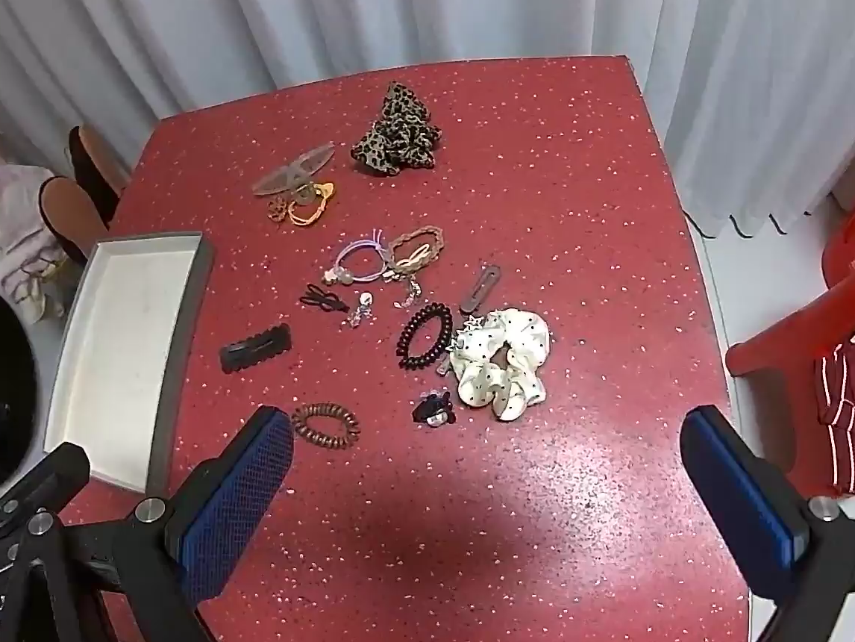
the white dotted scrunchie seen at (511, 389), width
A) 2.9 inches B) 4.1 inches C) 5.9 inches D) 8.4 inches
A) 2.9 inches
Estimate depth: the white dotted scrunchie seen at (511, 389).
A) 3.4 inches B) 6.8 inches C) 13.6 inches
C) 13.6 inches
